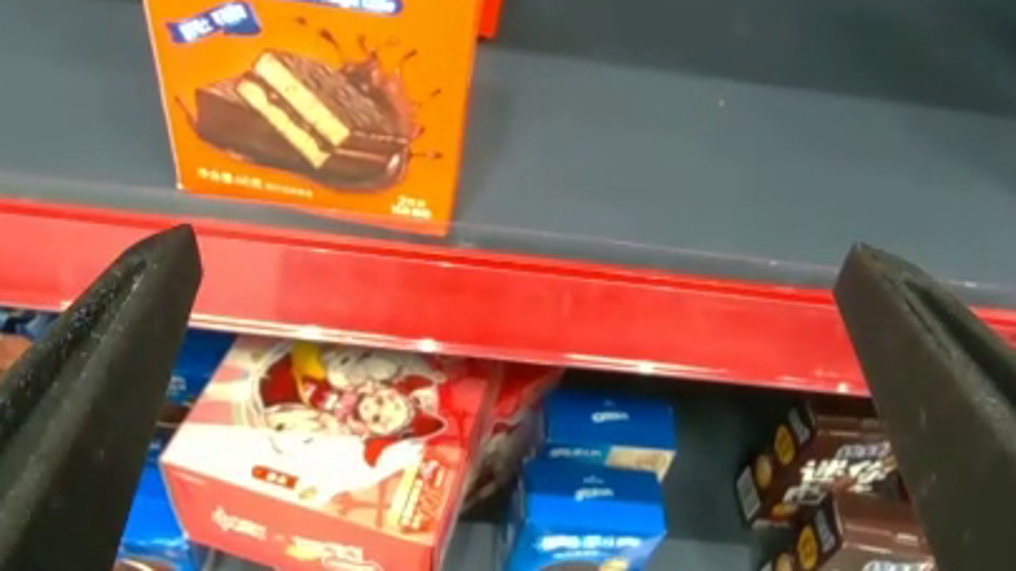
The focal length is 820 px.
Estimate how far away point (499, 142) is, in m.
0.334
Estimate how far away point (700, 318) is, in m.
0.309
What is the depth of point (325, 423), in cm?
45.0
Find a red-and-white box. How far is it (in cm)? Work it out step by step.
Position in the image: (320, 449)
Endpoints: (195, 410), (462, 490)
Apparent span = √((462 - 195)² + (490 - 410)²) = 279 px
True span ≈ 15.3 cm
Depth = focal length × true span / apparent span = 820 × 15.3 / 279 = 45.0 cm
